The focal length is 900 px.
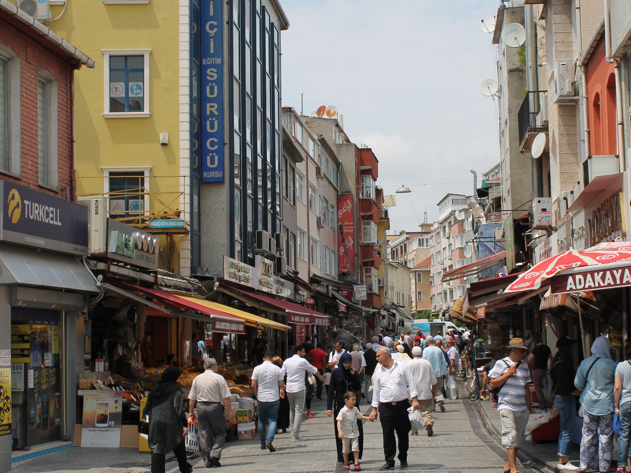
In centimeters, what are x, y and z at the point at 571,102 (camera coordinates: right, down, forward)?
(646, -338, 2244)

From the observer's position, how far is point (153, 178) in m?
26.2

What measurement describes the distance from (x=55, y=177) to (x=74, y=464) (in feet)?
17.7

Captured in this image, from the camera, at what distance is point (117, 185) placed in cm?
2659

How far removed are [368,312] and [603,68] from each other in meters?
39.3

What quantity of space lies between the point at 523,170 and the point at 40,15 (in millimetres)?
19107

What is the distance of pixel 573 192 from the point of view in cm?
2102

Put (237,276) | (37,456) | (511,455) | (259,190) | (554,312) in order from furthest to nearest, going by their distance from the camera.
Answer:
(259,190), (237,276), (554,312), (37,456), (511,455)

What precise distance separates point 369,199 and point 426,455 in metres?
53.9

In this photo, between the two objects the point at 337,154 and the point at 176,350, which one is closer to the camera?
the point at 176,350

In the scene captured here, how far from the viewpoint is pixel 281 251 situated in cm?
3608

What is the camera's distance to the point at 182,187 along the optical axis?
85.8 feet

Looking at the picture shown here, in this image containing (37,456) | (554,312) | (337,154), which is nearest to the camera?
(37,456)

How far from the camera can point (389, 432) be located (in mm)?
13128

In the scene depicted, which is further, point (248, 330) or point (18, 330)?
point (248, 330)

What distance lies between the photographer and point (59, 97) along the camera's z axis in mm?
17149

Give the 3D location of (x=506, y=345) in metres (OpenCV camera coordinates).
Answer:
(7.29, 4.15, 33.99)

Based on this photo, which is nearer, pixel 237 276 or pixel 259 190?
pixel 237 276

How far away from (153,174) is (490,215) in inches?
1015

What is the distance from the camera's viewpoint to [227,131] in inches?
1135

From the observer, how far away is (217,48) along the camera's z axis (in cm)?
2760

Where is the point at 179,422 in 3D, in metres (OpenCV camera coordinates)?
(-1.98, 2.72, 13.12)

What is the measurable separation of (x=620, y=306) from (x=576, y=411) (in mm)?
4820
